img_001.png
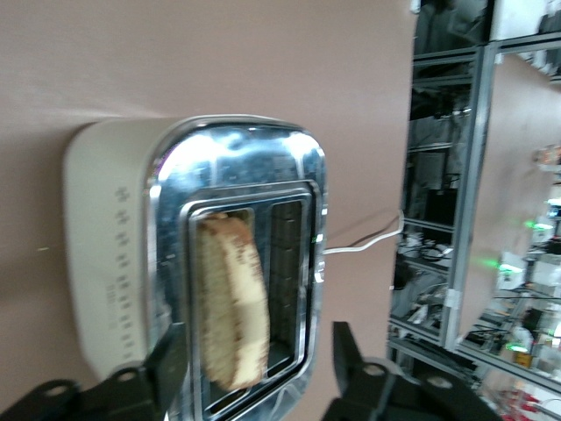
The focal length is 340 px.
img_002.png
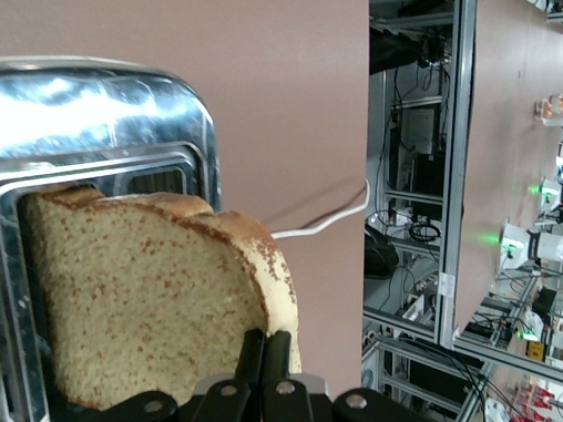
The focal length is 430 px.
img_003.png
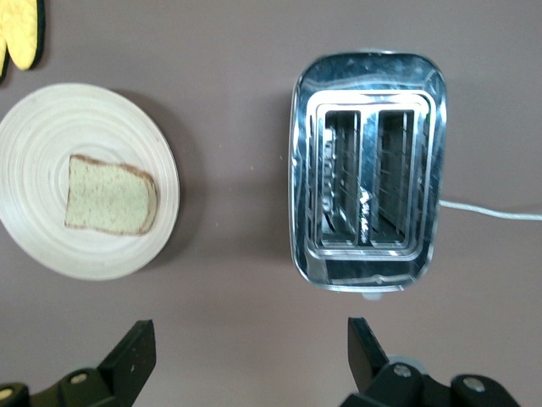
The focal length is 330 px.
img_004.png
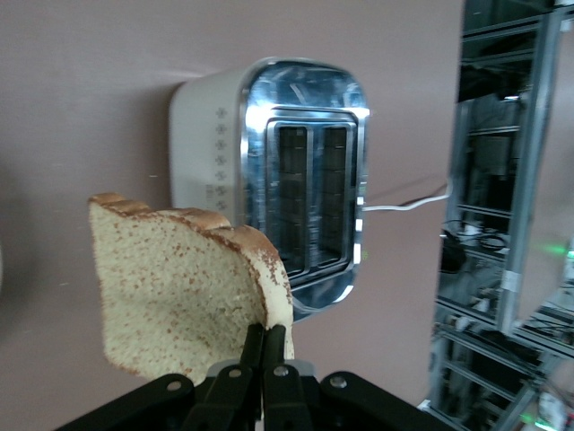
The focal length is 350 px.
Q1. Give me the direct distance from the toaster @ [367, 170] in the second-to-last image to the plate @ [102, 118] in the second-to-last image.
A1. It comes to 39.9 centimetres.

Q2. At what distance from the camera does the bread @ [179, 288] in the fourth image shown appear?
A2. I'd estimate 17.6 centimetres.

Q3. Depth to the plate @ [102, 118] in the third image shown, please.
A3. About 49.1 centimetres from the camera.

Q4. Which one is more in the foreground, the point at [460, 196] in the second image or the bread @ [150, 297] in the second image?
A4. Pretty sure it's the bread @ [150, 297] in the second image.

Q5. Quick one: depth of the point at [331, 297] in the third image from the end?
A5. It's roughly 76.6 centimetres from the lens.

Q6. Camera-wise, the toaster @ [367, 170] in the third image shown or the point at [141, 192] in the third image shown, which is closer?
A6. That would be the toaster @ [367, 170] in the third image shown.

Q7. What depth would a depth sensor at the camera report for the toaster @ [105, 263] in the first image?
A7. 22.3 centimetres.

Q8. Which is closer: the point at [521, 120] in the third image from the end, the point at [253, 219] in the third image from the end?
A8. Closer: the point at [253, 219] in the third image from the end

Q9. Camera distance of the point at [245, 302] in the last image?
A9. Roughly 15.7 centimetres.

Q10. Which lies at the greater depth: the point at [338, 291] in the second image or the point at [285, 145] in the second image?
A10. That's the point at [338, 291] in the second image.

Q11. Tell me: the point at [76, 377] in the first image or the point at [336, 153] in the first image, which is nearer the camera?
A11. I'd say the point at [76, 377] in the first image.

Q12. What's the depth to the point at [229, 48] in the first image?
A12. Close to 39.6 centimetres.

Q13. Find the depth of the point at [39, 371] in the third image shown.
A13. Its depth is about 61.0 centimetres.

